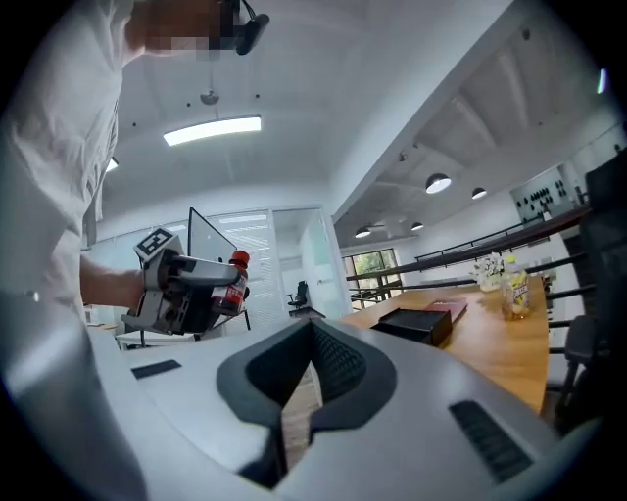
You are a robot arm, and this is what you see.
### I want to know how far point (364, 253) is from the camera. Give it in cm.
About 654.2 centimeters.

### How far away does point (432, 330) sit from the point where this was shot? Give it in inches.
About 13.7 inches.

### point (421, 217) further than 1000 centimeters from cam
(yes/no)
No.

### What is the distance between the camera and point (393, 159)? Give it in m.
About 1.439 meters.

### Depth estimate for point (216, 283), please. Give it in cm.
About 16.9 centimeters.

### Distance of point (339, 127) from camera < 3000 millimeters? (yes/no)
Yes.

